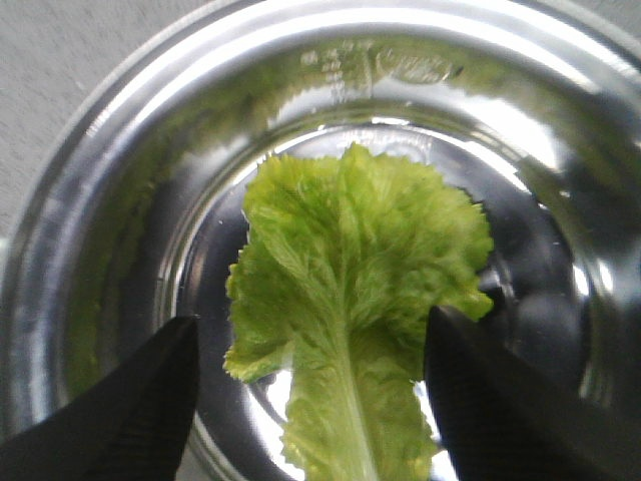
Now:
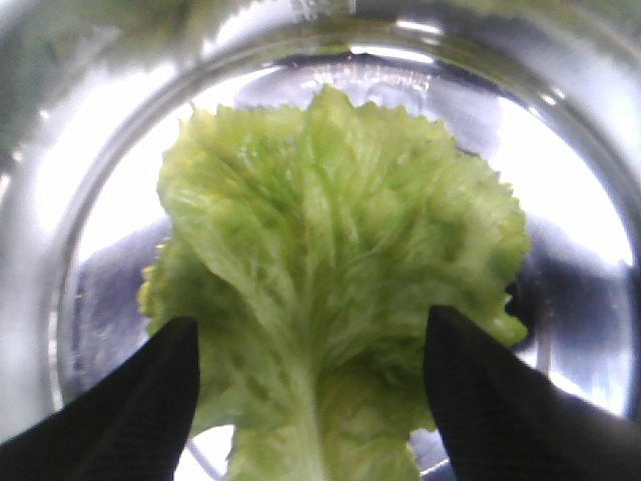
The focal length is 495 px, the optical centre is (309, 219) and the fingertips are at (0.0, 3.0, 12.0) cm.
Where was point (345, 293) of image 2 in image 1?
[367, 276]
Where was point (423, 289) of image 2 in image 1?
[420, 273]
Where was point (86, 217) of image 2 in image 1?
[191, 231]
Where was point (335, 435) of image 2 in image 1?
[362, 374]
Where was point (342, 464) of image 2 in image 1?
[367, 395]
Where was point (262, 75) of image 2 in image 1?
[309, 138]
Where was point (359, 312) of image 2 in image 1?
[377, 288]
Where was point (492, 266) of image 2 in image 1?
[467, 258]
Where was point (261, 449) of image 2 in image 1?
[312, 385]
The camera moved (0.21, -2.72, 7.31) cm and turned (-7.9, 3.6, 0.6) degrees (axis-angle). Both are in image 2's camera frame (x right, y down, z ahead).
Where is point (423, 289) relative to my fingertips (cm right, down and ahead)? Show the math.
Match in image 1: (420, 273)
Lens distortion: small
Corrected for the turn = (420, 273) rotated by (7.9, -3.6, -0.6) degrees = (387, 203)
Shift in y = 203 − 289 = -86 px
Pixels from centre = 203 − 219 = -16 px
Depth = (focal length × move down − pixels from centre × move ahead) / shift = (495 × (-2.72) − (-16) × 7.31) / (-86) = (-1346.4 − (-116.96)) / (-86) = -1229.44 / (-86) = 14.3 cm
Right of the camera = (x − centre x) × depth / focal length = (423 − 309) × 14.3 / 495 = 3.3 cm
Down from the camera = (y − centre y) × depth / focal length = (289 − 219) × 14.3 / 495 = 2.0 cm
From the fingertips = (right, down, depth) − fingertips = (3.3, 2.0, 14.3) − (0.0, 3.0, 12.0) = (3.3, -1.0, 2.3) cm
Between the fingers? no
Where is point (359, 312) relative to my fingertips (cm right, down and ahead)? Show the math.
Match in image 1: (377, 288)
Lens distortion: small
Corrected for the turn = (377, 288) rotated by (7.9, -3.6, -0.6) degrees = (345, 219)
Shift in y = 219 − 312 = -93 px
Pixels from centre = 219 − 219 = 0 px
Depth = (focal length × move down − pixels from centre × move ahead) / shift = (495 × (-2.72) − 0 × 7.31) / (-93) = (-1346.4 − 0) / (-93) = -1346.4 / (-93) = 14.5 cm
Right of the camera = (x − centre x) × depth / focal length = (359 − 309) × 14.5 / 495 = 1.5 cm
Down from the camera = (y − centre y) × depth / focal length = (312 − 219) × 14.5 / 495 = 2.7 cm
From the fingertips = (right, down, depth) − fingertips = (1.5, 2.7, 14.5) − (0.0, 3.0, 12.0) = (1.5, -0.3, 2.5) cm
Between the fingers? no
